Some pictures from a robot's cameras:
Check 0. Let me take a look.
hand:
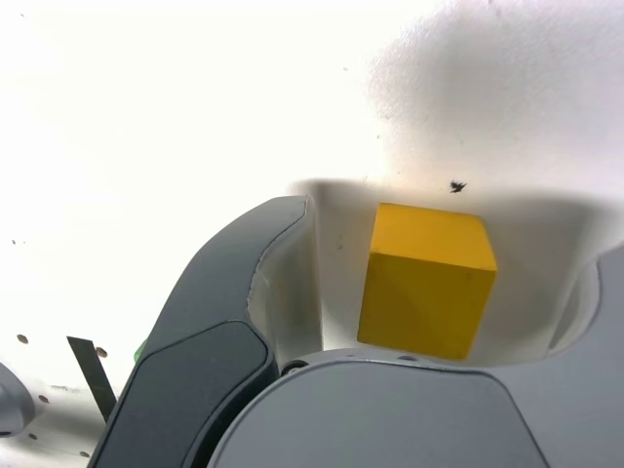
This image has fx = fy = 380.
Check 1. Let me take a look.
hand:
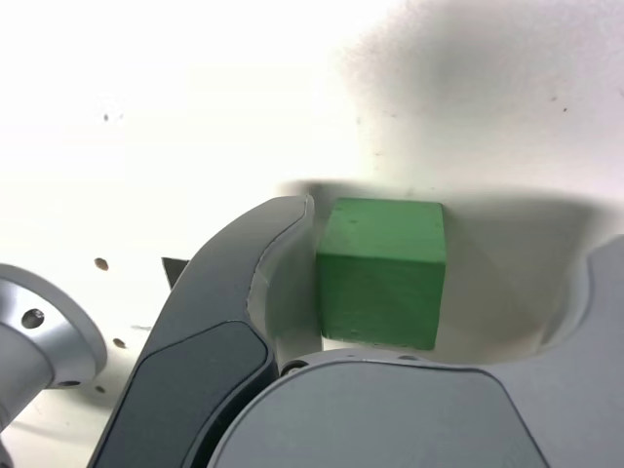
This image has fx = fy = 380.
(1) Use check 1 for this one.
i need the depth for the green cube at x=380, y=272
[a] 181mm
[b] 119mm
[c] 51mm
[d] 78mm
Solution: [b] 119mm
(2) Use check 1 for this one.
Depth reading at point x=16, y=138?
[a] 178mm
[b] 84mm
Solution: [a] 178mm
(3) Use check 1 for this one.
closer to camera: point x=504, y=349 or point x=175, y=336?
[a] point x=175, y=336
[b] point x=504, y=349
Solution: [a] point x=175, y=336
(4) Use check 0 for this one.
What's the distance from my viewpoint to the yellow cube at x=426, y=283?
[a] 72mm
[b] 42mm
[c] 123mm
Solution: [c] 123mm
